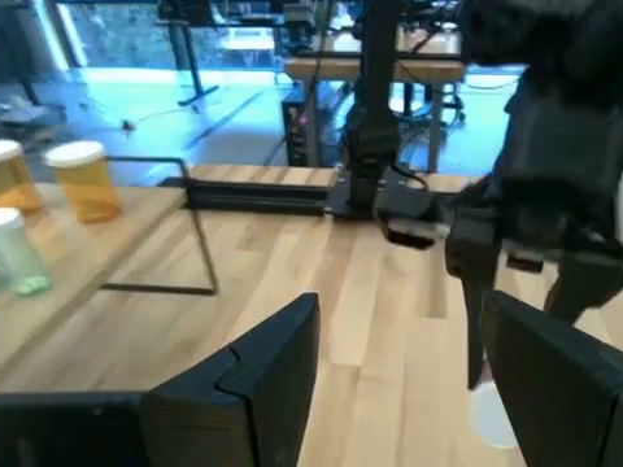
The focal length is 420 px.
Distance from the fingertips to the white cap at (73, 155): 382 millimeters.
